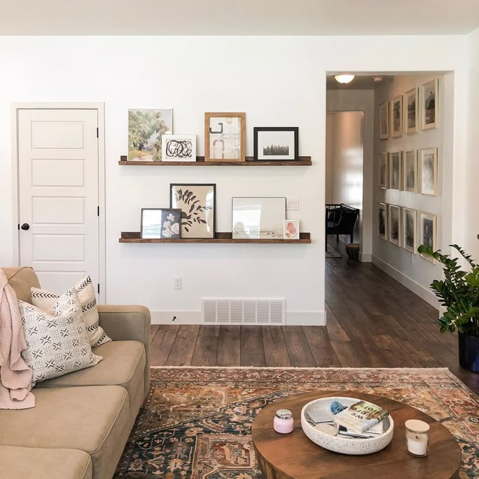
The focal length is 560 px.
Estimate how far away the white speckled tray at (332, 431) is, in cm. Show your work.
Opposite edges: (300, 419), (393, 432)
Physical size ≈ 34.3 cm
Size in pixels = √((393 − 300)² + (432 − 419)²) = 94 px
Distance = focal length × physical size / size in pixels = 560 × 34.3 / 94 = 204.3 cm
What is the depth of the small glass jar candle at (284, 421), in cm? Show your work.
Opposite edges: (283, 409), (283, 434)
Physical size ≈ 10.0 cm
Size in pixels = 434 − 409 = 25 px
Distance = focal length × physical size / size in pixels = 560 × 10.0 / 25 = 224.0 cm
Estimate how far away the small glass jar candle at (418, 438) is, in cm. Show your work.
Opposite edges: (417, 419), (417, 456)
Physical size ≈ 13.4 cm
Size in pixels = 456 − 419 = 37 px
Distance = focal length × physical size / size in pixels = 560 × 13.4 / 37 = 202.8 cm
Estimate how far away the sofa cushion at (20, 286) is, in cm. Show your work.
Opposite edges: (13, 266), (31, 303)
Physical size ≈ 21.1 cm
Size in pixels = √((31 − 13)² + (303 − 266)²) = 41 px
Distance = focal length × physical size / size in pixels = 560 × 21.1 / 41 = 288.2 cm
